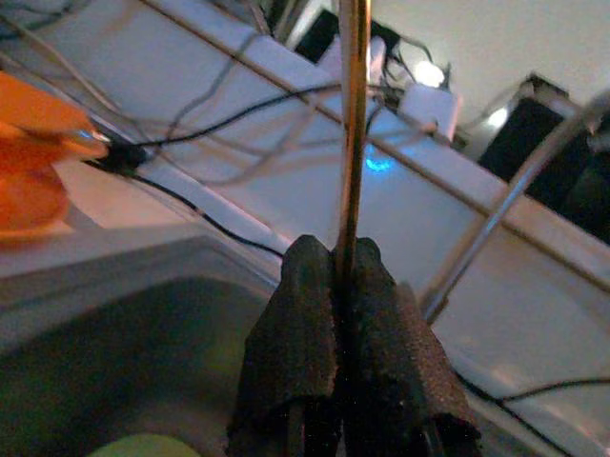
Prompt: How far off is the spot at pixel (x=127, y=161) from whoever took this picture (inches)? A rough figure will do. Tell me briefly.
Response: The spot at pixel (x=127, y=161) is at a depth of 18 in.

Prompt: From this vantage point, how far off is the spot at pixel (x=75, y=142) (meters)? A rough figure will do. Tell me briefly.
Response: The spot at pixel (x=75, y=142) sits 0.23 m from the camera.

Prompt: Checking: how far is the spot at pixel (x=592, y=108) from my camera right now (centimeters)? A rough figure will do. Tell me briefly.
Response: The range from the camera to the spot at pixel (x=592, y=108) is 34 cm.

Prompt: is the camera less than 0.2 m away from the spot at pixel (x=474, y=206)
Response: No.

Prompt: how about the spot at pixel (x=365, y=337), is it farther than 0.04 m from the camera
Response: Yes.

